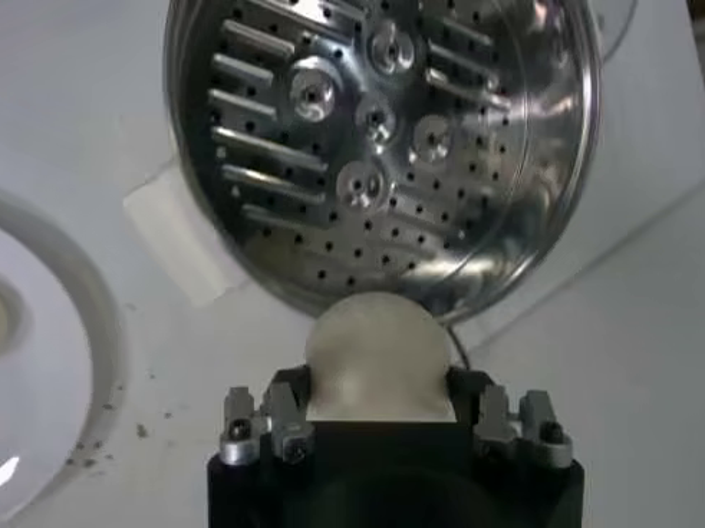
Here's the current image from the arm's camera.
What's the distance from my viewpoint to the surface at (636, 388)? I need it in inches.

21.1 in

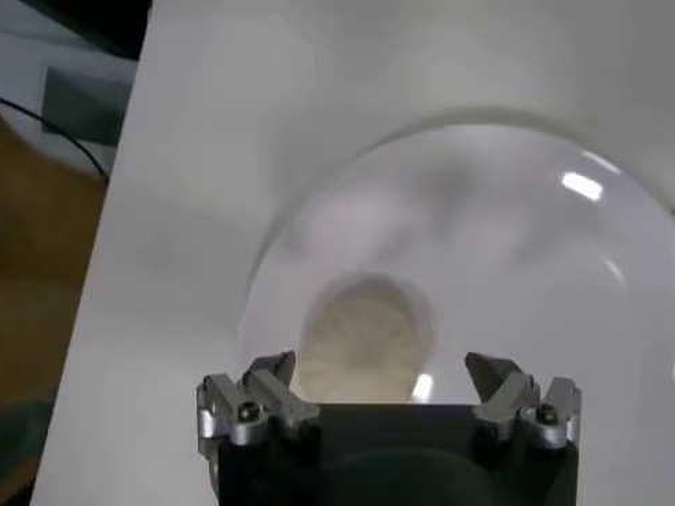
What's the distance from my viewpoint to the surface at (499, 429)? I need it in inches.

5.6 in

